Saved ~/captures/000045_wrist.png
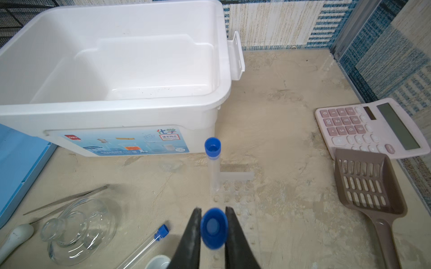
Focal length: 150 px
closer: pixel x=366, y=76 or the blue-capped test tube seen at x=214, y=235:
the blue-capped test tube seen at x=214, y=235
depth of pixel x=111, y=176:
29.9 cm
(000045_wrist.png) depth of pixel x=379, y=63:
38.2 cm
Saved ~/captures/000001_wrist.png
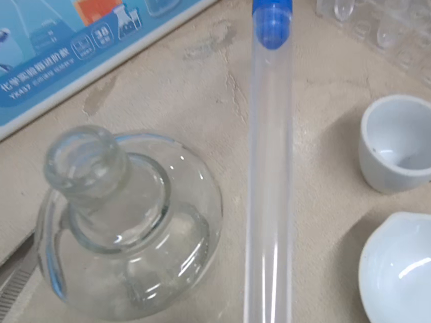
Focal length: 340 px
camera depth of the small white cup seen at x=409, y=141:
17.4 cm
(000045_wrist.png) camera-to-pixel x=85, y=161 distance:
31.7 cm
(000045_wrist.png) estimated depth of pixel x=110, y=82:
38.6 cm
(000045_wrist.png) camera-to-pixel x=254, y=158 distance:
30.6 cm
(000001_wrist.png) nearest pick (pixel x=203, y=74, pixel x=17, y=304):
pixel x=17, y=304
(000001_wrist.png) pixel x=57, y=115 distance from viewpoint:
24.6 cm
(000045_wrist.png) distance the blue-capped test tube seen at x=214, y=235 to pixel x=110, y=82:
44.2 cm
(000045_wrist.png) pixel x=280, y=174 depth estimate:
28.9 cm
